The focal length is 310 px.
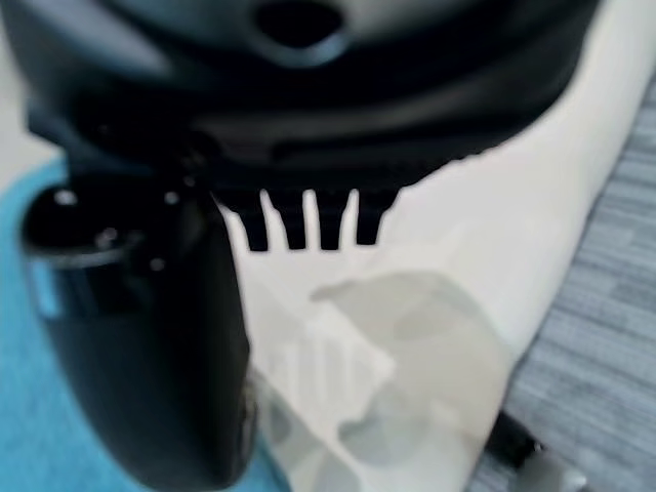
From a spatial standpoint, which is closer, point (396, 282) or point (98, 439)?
point (98, 439)

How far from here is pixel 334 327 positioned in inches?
10.78

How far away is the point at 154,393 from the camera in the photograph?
2.86 inches

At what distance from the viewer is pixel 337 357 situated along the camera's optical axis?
26.3 centimetres

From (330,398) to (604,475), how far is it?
53.2cm

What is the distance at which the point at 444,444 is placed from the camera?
233mm

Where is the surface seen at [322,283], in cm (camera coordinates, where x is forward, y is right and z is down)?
(29.6, -0.5, 2.6)

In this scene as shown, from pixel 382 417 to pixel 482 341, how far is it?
0.098 metres

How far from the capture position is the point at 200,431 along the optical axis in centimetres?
8.3

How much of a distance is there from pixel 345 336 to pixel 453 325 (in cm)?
8.8

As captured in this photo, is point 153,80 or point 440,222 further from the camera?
point 440,222

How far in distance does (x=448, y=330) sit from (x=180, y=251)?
22.8 cm

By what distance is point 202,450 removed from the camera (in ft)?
0.282

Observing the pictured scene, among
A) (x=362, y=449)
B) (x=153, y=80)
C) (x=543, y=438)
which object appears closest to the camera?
(x=153, y=80)

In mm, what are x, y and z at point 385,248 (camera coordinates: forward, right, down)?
(284, 54, -7)

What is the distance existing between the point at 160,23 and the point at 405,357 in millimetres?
247

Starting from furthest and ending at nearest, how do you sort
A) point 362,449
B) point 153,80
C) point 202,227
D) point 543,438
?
point 543,438, point 362,449, point 202,227, point 153,80

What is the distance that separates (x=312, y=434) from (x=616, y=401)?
561 millimetres

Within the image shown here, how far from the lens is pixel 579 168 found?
27.5 cm

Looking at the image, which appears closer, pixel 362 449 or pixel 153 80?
pixel 153 80

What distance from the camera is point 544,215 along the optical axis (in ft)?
0.861

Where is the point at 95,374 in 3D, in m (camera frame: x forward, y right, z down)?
(0.068, -0.051, 0.026)

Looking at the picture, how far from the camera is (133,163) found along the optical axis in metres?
0.063
